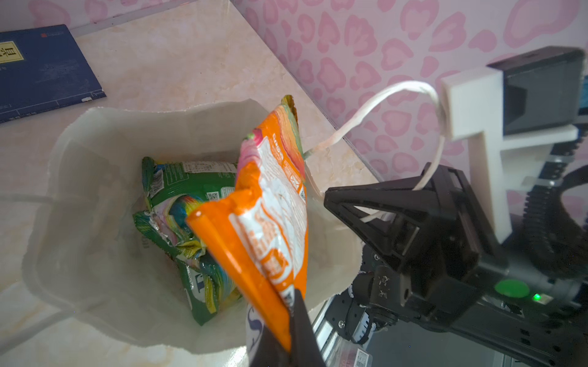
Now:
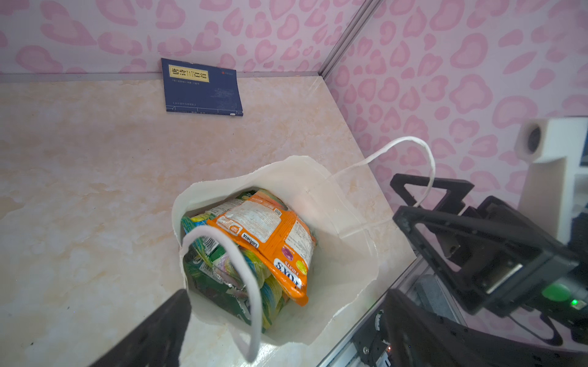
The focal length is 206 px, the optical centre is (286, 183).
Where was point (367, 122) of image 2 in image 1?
[300, 44]
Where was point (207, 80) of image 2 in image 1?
[18, 57]
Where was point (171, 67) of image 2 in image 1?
out of view
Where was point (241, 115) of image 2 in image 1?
[102, 95]
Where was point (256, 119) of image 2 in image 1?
[131, 93]
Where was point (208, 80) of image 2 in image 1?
[21, 56]
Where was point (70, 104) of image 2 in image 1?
out of view
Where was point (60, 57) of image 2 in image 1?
out of view
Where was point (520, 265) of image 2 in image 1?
moved
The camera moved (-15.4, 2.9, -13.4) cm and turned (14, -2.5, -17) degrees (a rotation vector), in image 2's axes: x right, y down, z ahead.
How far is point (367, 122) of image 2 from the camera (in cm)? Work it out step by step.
Match in image 1: (300, 44)
Lens distortion: small, but non-square pixels can throw off triangulation
Depth ≈ 77.0 cm
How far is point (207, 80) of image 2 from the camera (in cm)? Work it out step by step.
Match in image 1: (18, 57)
Lens distortion: small, but non-square pixels can throw off triangulation
Depth ≈ 54.3 cm
